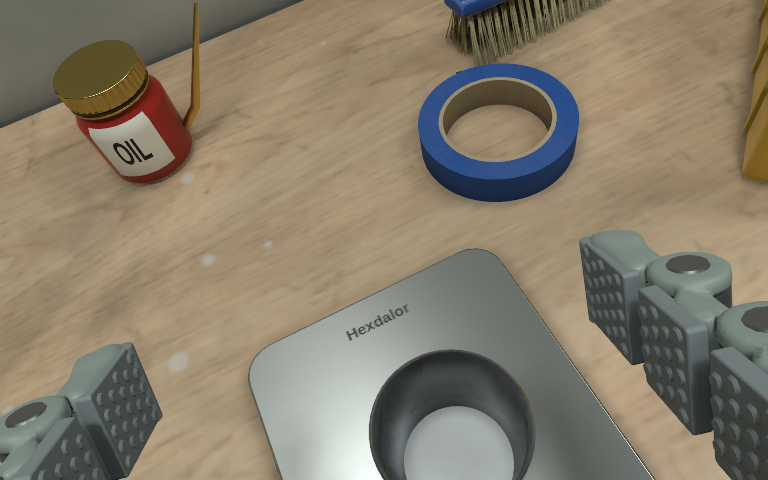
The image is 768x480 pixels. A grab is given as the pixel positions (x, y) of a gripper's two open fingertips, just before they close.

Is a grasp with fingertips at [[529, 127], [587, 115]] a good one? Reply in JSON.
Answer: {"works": true}

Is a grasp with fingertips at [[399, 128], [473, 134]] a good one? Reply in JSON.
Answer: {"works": true}

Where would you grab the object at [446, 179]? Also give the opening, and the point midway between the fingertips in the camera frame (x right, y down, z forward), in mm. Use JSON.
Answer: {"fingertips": [[531, 135], [592, 132]], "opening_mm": 42, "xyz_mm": [128, -76, 435]}

